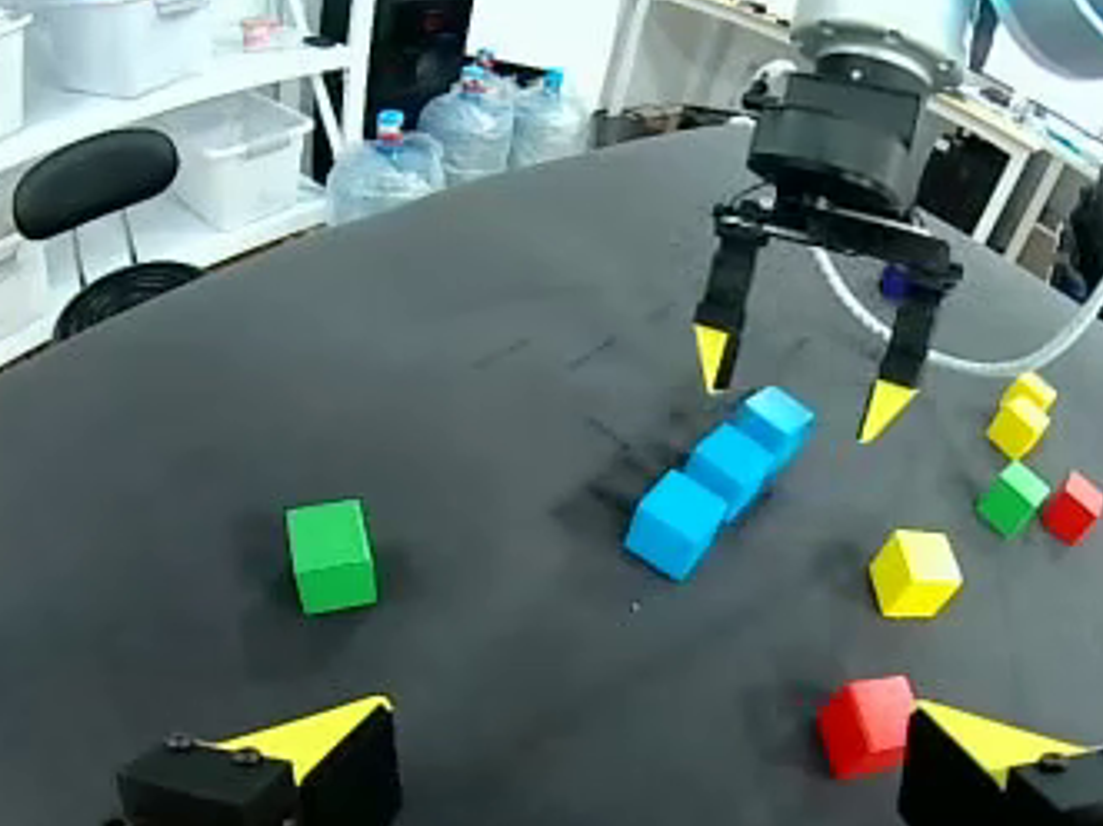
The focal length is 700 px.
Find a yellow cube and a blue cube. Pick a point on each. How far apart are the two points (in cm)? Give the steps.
Yellow cube: pixel (918, 574), depth ≈ 30.2 cm
Blue cube: pixel (678, 514), depth ≈ 29.4 cm
Offset in the image plane ≈ 11.5 cm
Depth offset = 30.2 - 29.4 = 0.8 cm
Straight-line distance = sqrt(offset in the image plane^2 + depth offset^2) = sqrt(11.5^2 + 0.8^2) = 11.5 cm
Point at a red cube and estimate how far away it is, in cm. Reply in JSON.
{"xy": [864, 721], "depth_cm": 24.0}
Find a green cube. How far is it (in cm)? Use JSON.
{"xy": [331, 554], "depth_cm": 23.7}
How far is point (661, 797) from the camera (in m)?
0.23
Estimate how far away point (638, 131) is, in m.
2.75
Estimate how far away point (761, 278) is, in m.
0.54
